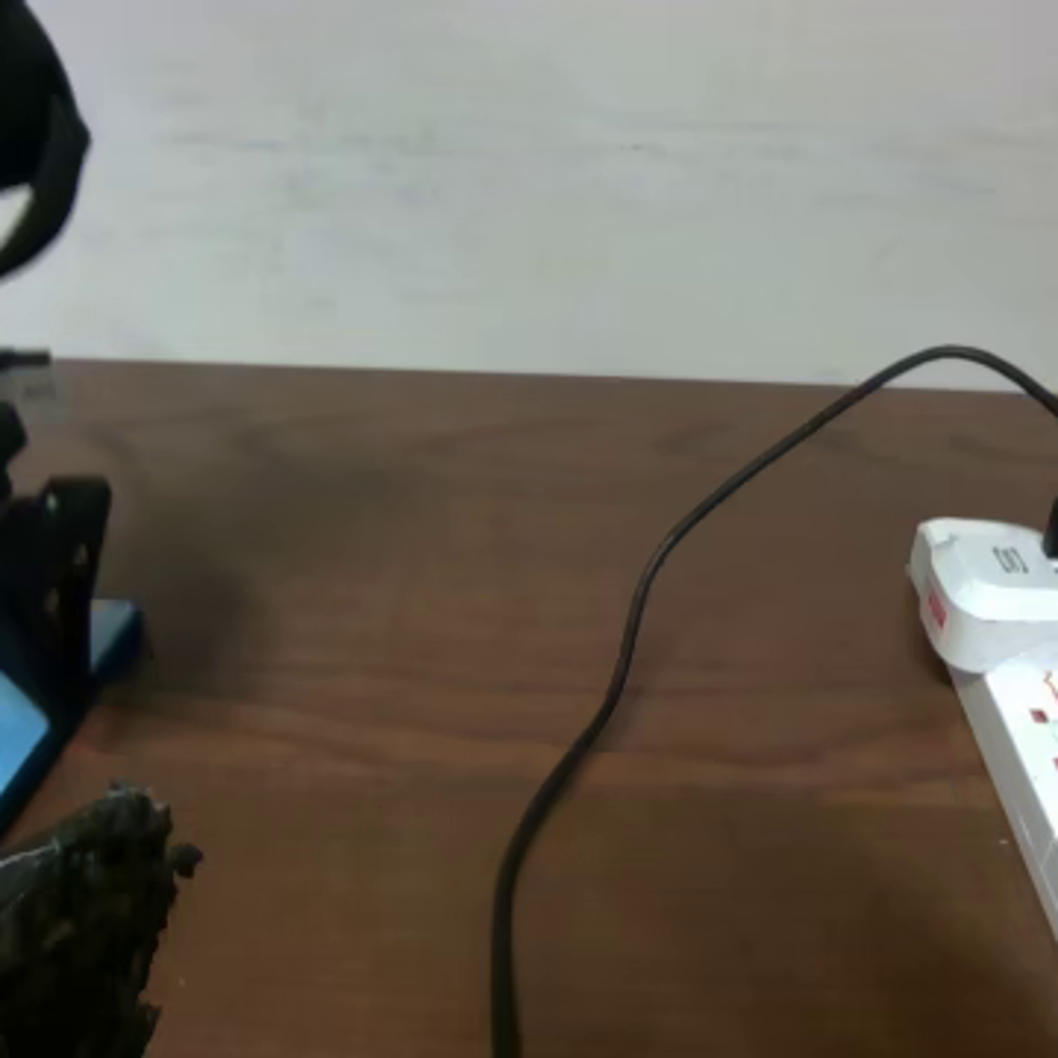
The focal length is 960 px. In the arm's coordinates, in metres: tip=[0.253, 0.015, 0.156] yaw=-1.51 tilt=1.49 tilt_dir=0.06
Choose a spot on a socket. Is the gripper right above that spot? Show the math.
Socket: pixel (1047, 692)
Spot straight below the gripper: below the picture
Gap right in the picture ≈ 0.149 m
Gap up in the picture ≈ 0.186 m
Picture right, in the arm's axes = (cos(yaw), sin(yaw)) = (cos(-1.51), sin(-1.51)) = (0.061, -0.998)
Picture up, in the arm's axes = (-sin(yaw), cos(yaw)) = (0.998, 0.061)
Move = gap right · picture right + gap up · picture up = 0.149 · (0.061, -0.998) + 0.186 · (0.998, 0.061) = (0.195, -0.137) m
Target = tip + move = (0.253, 0.015) + (0.195, -0.137) = (0.448, -0.122) m
Distance to move = √(0.195² + (-0.137)²) = 0.238 m
Lined up (within 0.02 m)? 0.238 ≥ 0.02, so no
